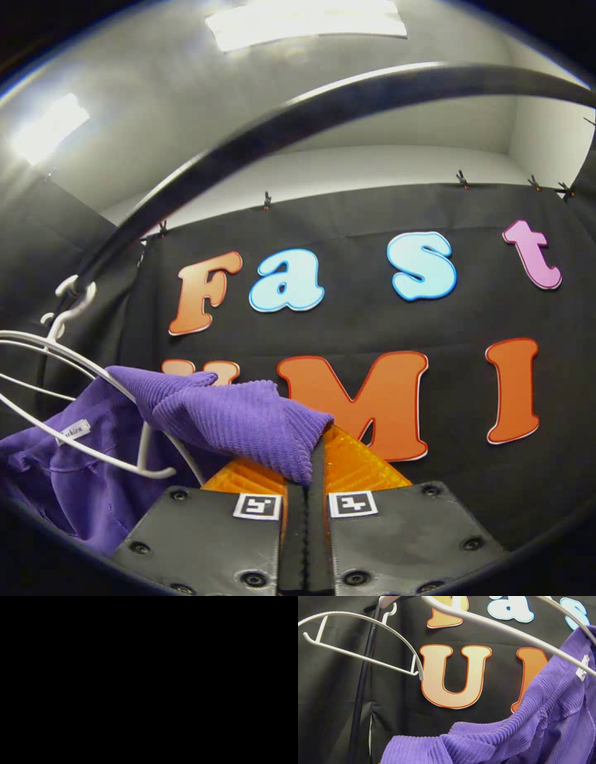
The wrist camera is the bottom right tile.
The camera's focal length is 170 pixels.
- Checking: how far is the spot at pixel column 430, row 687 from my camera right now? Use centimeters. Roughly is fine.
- 82 centimeters
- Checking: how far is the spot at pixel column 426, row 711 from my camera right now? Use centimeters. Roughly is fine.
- 82 centimeters
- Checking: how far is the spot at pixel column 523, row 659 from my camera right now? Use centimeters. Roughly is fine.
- 68 centimeters
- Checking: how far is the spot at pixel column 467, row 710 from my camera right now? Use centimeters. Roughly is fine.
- 75 centimeters
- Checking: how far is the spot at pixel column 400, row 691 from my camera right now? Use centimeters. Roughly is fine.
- 88 centimeters
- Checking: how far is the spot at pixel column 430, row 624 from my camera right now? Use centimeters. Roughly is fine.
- 85 centimeters
